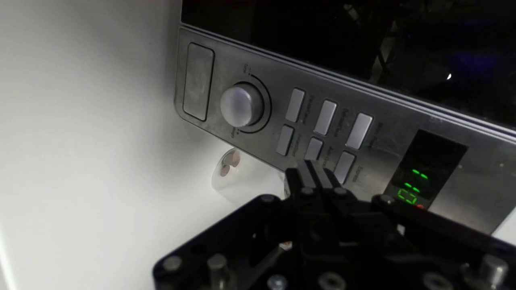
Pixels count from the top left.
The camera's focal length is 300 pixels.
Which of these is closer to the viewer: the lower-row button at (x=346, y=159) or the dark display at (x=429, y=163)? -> The dark display
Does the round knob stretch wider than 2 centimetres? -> Yes
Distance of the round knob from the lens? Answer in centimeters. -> 19.3 centimetres
